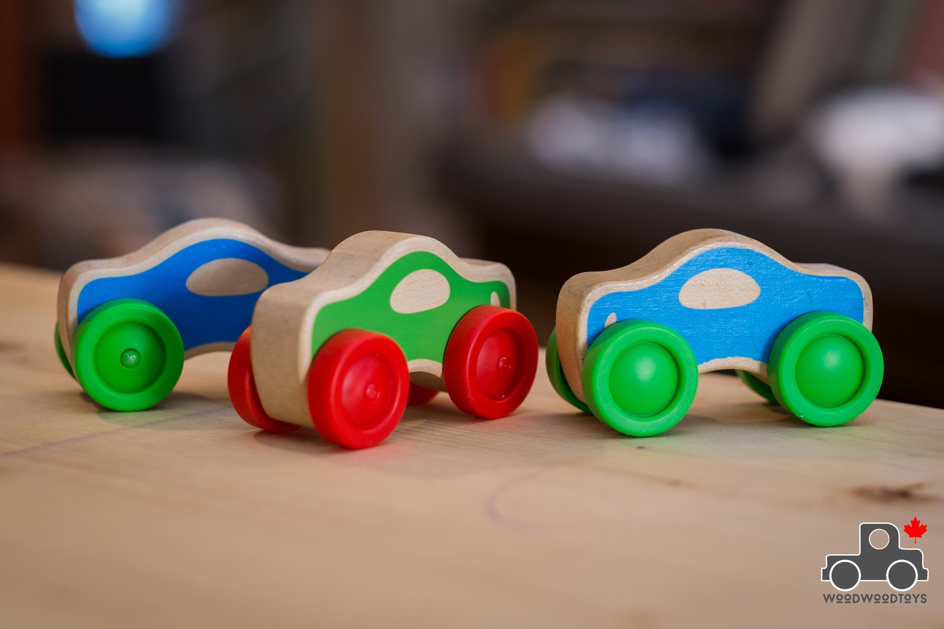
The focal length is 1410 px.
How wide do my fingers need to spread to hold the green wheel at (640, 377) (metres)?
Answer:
0.03 metres.
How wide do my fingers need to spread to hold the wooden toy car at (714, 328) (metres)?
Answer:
0.05 metres.
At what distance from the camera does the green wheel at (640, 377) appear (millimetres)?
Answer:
396 millimetres.
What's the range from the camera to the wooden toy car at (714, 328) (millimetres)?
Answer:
410 millimetres.
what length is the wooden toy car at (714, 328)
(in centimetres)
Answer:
9 centimetres.
